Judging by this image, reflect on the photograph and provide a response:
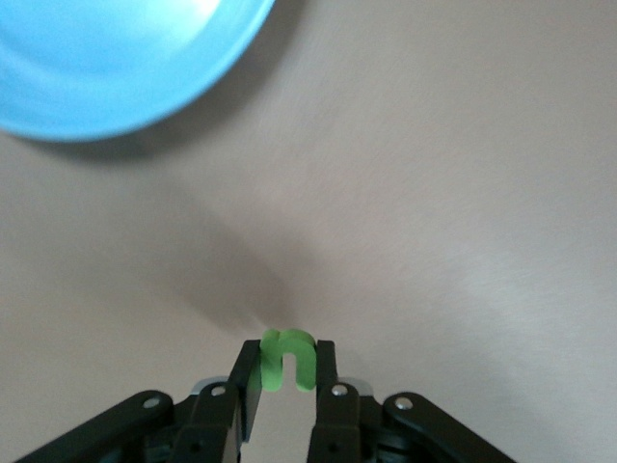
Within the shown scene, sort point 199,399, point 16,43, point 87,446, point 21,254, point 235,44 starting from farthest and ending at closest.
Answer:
point 21,254 > point 16,43 > point 235,44 > point 199,399 > point 87,446

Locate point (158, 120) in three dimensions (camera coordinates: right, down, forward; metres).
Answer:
(-0.072, -0.054, 0.175)

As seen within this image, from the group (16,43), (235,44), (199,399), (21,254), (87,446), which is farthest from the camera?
(21,254)

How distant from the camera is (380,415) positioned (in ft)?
0.372

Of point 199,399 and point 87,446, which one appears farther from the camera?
point 199,399

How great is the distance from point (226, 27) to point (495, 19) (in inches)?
4.66

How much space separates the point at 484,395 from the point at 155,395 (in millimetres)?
160

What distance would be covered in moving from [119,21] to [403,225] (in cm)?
15.9

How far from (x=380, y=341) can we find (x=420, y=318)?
0.023 meters

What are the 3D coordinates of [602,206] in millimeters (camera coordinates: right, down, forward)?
(137, -14, 175)

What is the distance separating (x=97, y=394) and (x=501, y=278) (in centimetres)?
21.7

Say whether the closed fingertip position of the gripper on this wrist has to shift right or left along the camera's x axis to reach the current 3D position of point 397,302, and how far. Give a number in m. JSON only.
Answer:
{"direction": "right", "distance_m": 0.053}

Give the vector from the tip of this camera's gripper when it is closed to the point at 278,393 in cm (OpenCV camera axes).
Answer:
(-0.7, 2.0, 2.9)

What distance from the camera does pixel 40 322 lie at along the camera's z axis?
19.3 centimetres

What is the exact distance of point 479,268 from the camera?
18.1cm

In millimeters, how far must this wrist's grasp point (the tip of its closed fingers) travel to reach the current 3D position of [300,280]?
45

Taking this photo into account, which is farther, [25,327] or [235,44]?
[25,327]

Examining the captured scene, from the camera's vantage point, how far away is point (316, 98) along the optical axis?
172 millimetres

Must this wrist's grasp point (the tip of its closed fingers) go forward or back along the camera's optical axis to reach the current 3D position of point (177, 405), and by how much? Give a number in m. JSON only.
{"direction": "back", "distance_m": 0.046}

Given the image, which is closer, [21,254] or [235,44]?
[235,44]

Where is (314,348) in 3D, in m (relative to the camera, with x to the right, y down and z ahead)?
(0.001, 0.045, 0.150)

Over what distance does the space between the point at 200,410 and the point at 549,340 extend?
17.0cm

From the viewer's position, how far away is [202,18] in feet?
0.534

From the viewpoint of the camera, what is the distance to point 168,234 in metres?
0.184

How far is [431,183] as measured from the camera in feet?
0.577

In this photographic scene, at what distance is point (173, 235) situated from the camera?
184 millimetres

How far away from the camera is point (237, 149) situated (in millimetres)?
176
